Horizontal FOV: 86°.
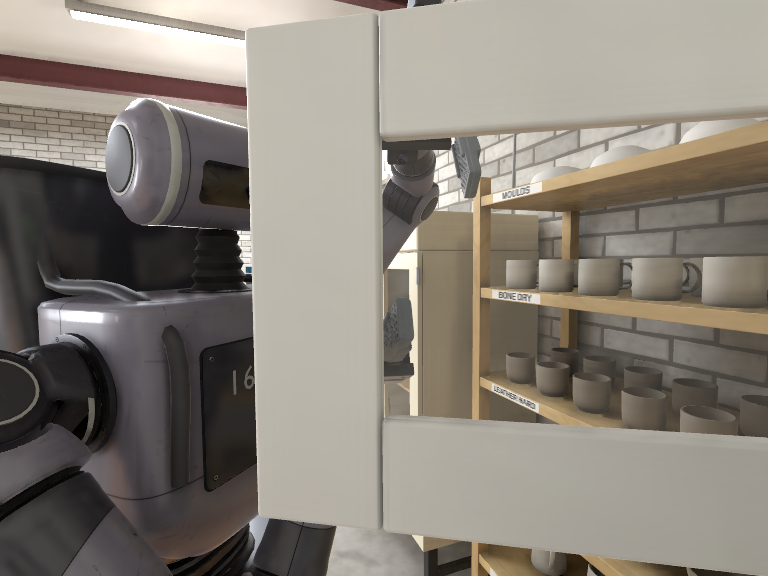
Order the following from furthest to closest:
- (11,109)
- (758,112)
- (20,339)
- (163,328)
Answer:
(11,109) → (20,339) → (163,328) → (758,112)

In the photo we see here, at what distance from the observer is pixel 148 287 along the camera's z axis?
569 mm

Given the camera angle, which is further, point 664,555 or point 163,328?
point 163,328

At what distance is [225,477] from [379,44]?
43.6 centimetres

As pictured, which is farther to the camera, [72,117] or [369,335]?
[72,117]

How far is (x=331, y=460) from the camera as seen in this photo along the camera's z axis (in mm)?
214

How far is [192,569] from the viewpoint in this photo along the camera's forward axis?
1.708 ft

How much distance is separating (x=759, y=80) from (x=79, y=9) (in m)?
3.809

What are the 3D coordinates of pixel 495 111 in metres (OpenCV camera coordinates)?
(0.051, -0.081, 0.188)

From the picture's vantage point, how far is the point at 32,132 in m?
4.553

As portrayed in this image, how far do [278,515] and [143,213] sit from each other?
34.7 centimetres

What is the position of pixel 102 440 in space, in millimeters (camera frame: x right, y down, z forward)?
(-256, 139, 373)

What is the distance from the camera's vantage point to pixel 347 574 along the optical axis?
177.1 centimetres

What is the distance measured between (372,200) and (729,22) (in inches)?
6.51

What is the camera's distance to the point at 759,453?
177 mm

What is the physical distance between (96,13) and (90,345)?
137.57 inches

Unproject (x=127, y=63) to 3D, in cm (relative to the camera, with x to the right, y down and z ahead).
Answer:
(-224.3, -196.3, 359.0)

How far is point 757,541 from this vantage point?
0.586 feet

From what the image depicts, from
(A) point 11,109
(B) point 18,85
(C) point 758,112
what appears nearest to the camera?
(C) point 758,112

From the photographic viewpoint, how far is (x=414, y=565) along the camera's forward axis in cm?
182.1

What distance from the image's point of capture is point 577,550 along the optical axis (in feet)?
0.634

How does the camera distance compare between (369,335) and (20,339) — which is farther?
(20,339)

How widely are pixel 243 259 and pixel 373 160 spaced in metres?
5.537
